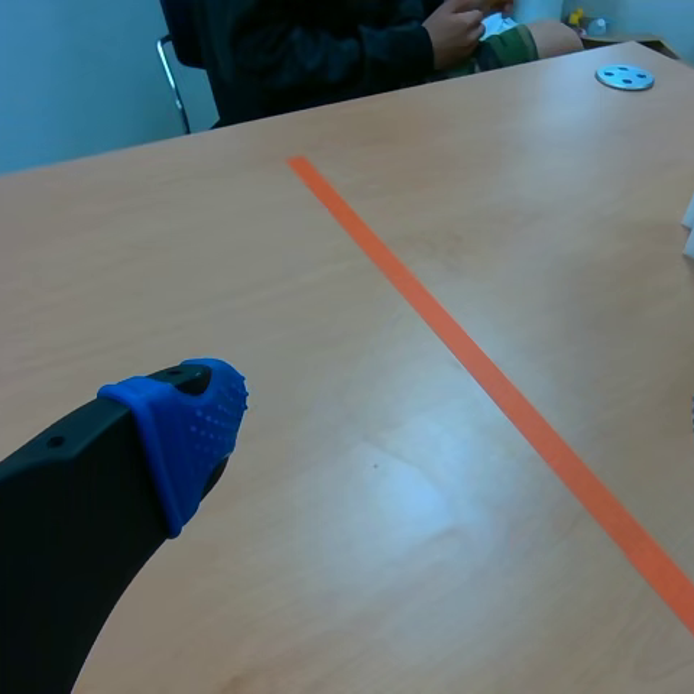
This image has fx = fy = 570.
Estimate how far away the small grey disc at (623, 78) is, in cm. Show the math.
Real size ≈ 7.2 cm
Edges: (597, 78), (654, 78)
Apparent size = 654 - 597 = 57 px
Distance = focal length · real size / apparent size = 570 · 7.2 / 57 = 72.0 cm
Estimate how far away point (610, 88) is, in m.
0.67
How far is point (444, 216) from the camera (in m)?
0.49
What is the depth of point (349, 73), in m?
0.81
